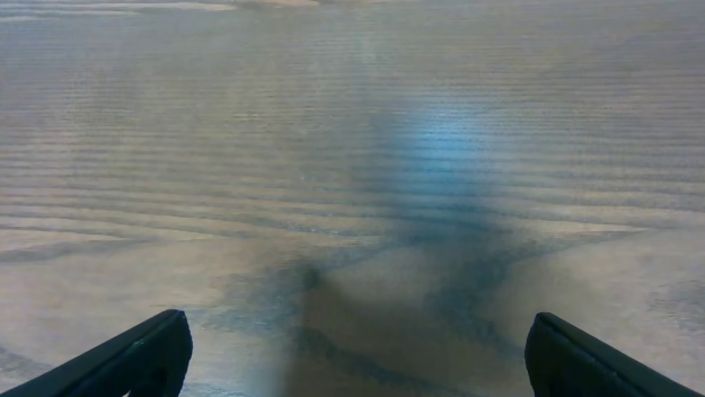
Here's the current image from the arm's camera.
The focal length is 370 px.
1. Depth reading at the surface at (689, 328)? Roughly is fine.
0.16 m.
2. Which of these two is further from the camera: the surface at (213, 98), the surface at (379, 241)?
The surface at (213, 98).
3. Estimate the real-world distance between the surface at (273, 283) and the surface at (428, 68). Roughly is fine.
0.16 m.
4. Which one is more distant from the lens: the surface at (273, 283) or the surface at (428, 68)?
The surface at (428, 68).
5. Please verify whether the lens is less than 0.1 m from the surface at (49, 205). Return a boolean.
False
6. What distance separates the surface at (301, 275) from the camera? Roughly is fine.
0.19 m.
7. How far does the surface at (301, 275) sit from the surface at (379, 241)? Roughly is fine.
0.04 m.
